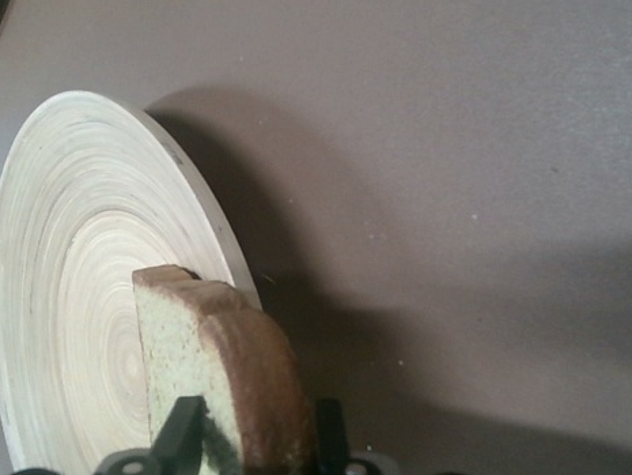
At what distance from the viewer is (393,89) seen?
182mm

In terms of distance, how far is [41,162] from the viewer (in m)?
0.303

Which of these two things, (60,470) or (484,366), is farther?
(60,470)

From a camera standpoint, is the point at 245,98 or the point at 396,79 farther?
the point at 245,98

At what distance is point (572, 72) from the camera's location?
0.475 feet

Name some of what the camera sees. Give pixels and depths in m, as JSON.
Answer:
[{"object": "plate", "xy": [75, 306], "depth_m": 0.332}, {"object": "bread", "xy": [222, 415], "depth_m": 0.146}]

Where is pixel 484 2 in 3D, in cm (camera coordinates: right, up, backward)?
(5.0, 7.0, -15.9)

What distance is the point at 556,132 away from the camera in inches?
5.84

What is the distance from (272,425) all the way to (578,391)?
0.283ft

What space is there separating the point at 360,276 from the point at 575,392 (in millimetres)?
80

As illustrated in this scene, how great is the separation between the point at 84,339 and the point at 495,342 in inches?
10.36

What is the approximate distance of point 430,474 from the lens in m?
0.184

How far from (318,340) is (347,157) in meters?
0.075

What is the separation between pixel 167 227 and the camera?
0.242m

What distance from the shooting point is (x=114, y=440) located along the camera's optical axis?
311 millimetres

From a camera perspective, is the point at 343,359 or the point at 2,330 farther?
the point at 2,330

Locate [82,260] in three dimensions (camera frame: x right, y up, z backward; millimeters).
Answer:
(-145, -14, -319)

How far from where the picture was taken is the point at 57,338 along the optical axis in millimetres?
346
